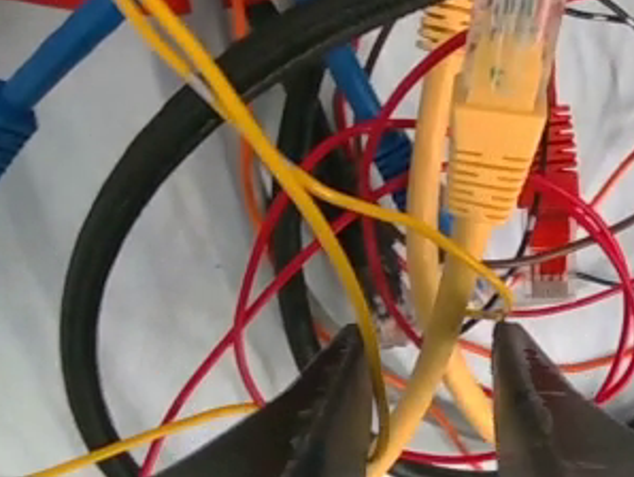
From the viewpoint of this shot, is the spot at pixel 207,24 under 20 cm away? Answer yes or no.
yes
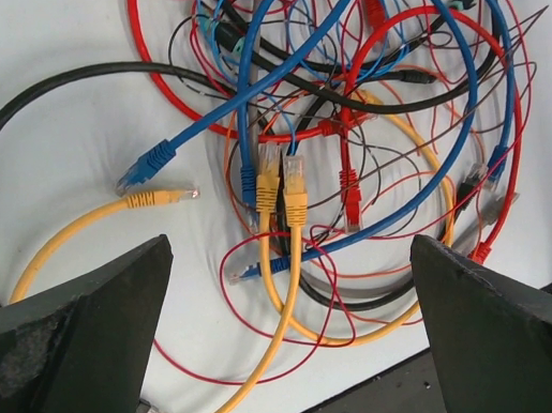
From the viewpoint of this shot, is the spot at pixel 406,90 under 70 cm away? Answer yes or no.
yes
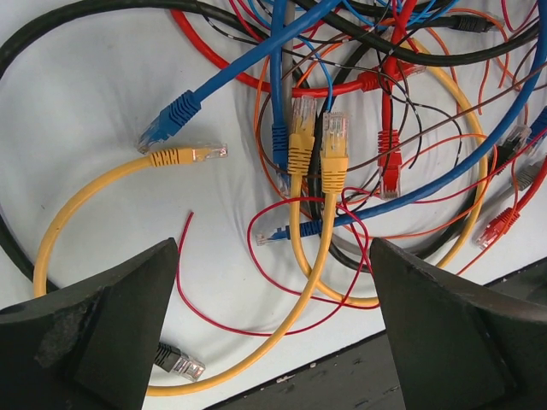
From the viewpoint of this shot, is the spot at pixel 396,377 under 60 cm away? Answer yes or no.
yes
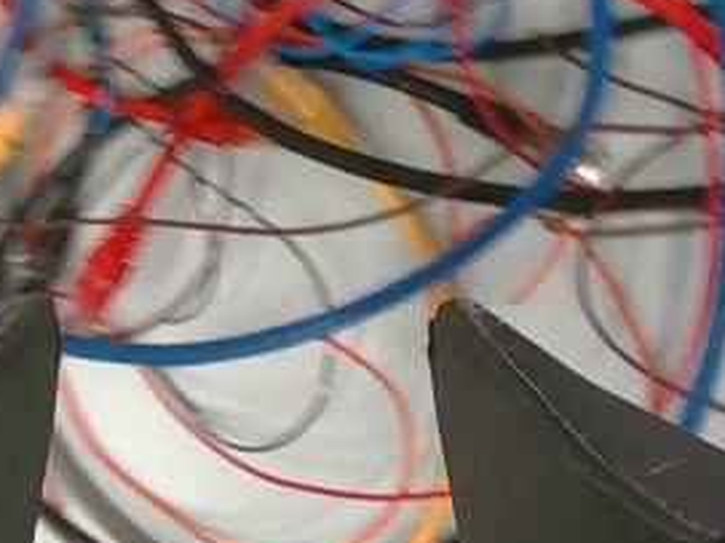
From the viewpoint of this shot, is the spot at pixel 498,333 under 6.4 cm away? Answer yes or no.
no
